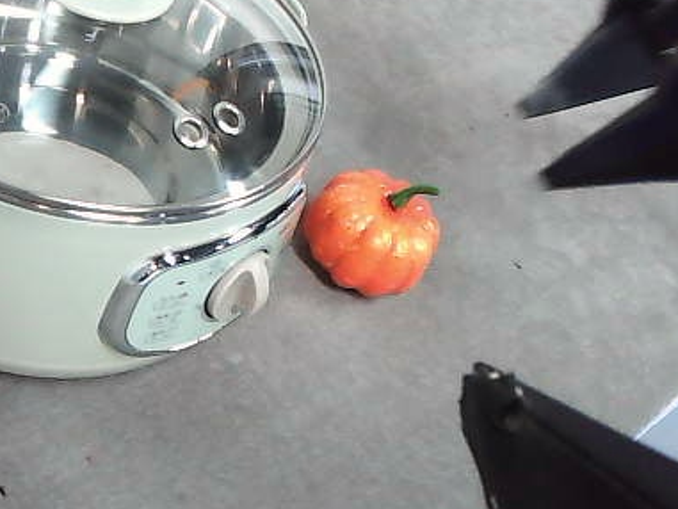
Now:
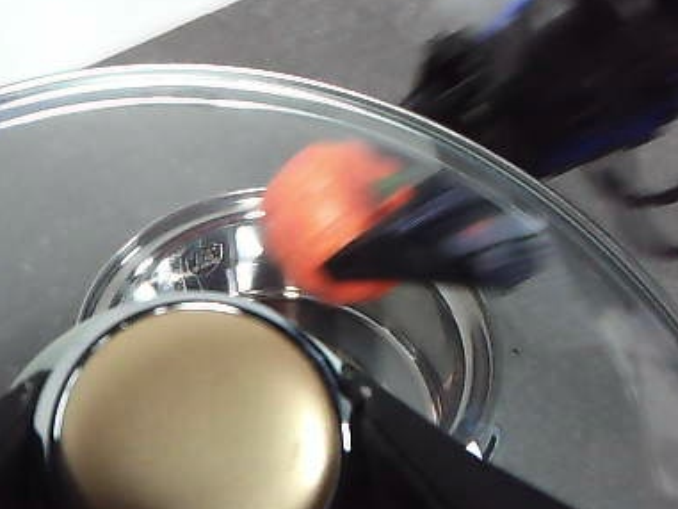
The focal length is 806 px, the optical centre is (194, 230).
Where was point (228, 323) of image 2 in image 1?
moved
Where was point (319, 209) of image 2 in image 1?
out of view
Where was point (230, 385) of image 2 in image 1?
moved
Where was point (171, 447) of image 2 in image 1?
moved
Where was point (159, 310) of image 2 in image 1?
moved
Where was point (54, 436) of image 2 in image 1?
moved
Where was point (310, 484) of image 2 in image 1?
moved
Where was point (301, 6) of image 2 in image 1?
out of view
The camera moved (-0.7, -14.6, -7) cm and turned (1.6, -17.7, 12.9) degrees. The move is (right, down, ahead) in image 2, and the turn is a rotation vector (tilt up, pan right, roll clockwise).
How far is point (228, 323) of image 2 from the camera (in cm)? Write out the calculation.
In image 1: it moved, so can't triangulate
Depth by eye ≈ 11.7 cm
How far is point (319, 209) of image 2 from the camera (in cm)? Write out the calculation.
In image 1: out of view, so can't triangulate
Depth by eye ≈ 23.6 cm
